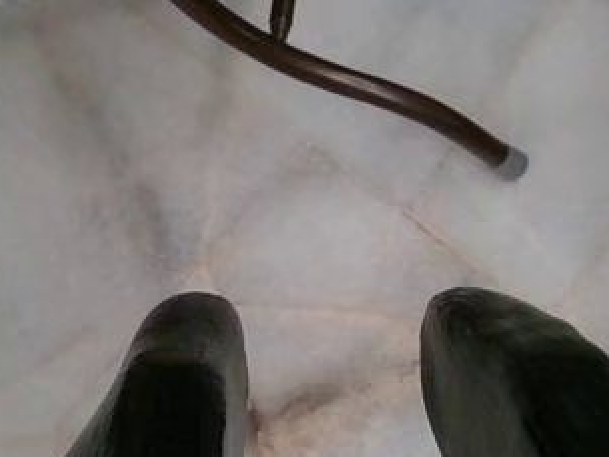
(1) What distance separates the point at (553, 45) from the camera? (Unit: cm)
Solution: 74.6
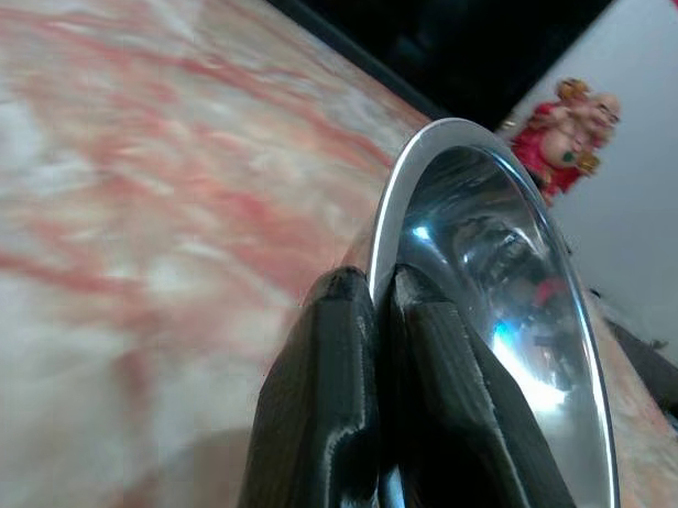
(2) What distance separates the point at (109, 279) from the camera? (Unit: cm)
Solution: 19.6
